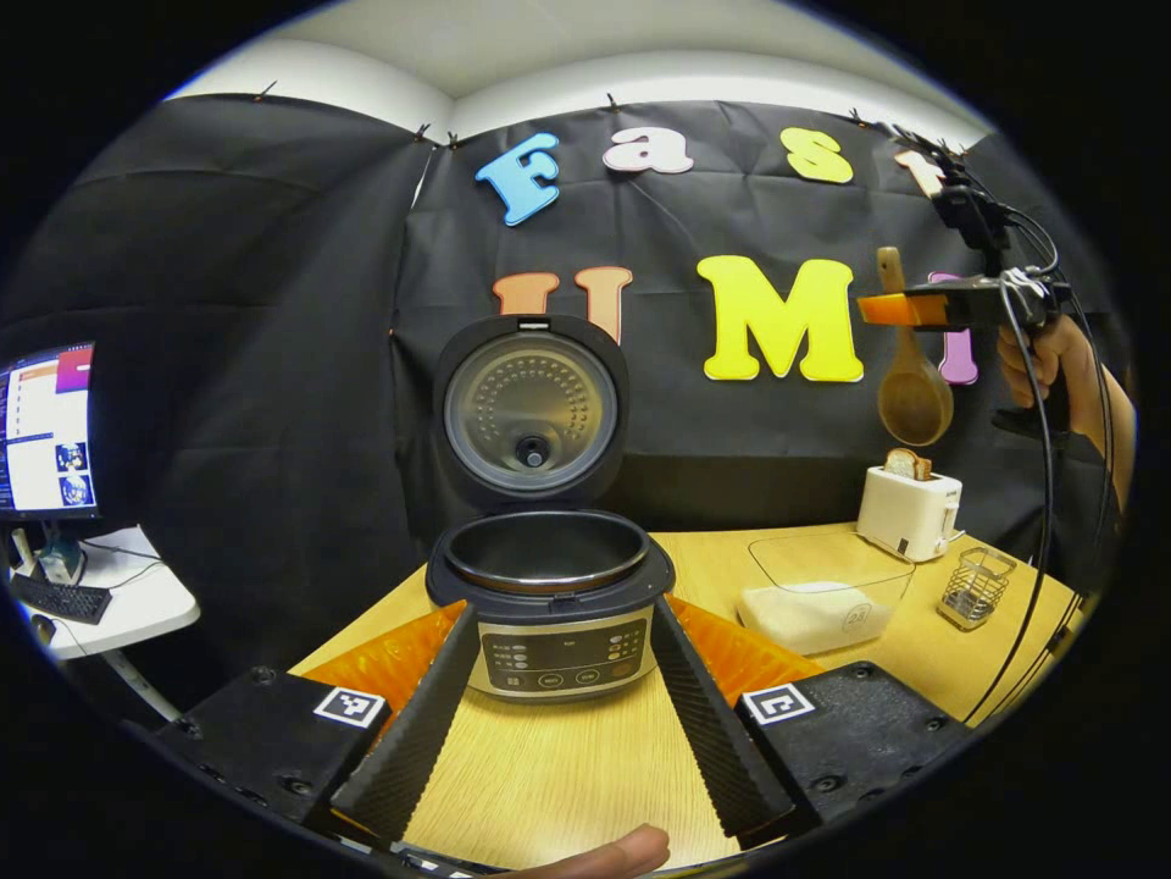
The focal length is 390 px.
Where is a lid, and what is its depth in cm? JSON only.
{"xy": [533, 376], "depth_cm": 40.0}
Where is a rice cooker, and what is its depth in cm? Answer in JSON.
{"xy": [555, 600], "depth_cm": 24.5}
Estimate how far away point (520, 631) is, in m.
0.223
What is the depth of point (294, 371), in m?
0.671
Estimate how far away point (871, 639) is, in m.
0.269
